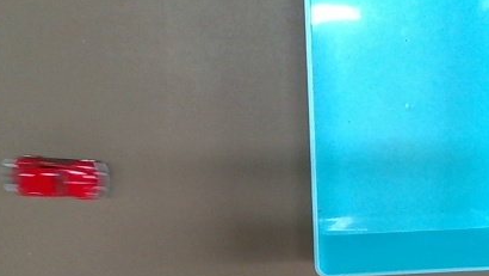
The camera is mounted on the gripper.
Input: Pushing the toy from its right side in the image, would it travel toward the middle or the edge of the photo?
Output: The edge
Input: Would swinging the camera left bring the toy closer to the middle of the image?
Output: Yes
